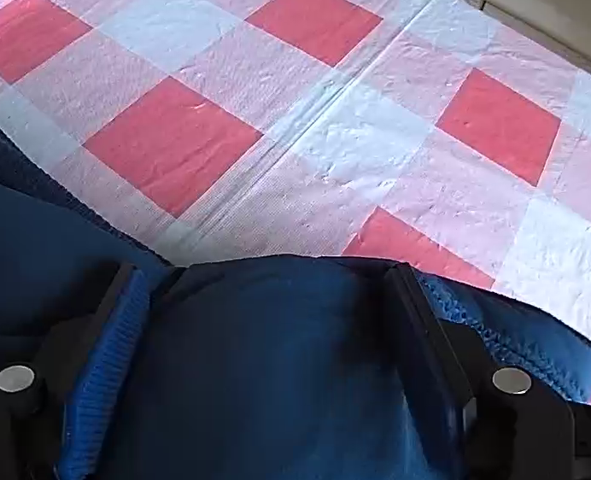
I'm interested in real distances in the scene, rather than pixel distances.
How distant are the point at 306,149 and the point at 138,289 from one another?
0.13m

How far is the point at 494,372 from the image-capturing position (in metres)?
0.08

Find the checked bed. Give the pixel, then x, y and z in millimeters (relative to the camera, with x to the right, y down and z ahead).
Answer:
(181, 28), at (-60, -109, 255)

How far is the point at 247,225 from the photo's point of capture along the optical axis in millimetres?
205

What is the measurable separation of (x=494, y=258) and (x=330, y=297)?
0.378ft

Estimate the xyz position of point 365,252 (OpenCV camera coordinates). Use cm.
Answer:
(2.7, 0.5, 20.5)

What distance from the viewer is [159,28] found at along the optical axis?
0.25m

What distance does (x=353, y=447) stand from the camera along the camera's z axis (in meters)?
0.10

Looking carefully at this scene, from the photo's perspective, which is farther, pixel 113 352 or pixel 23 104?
pixel 23 104

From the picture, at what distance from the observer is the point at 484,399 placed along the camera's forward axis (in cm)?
7.6

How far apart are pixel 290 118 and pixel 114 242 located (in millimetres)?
122

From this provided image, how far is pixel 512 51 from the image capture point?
10.92 inches

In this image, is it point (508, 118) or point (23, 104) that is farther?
point (508, 118)

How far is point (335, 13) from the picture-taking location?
0.900ft

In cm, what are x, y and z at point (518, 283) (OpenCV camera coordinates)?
(9.2, 2.1, 20.5)

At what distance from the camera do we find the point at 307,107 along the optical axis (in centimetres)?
23.8

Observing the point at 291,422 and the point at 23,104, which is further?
the point at 23,104
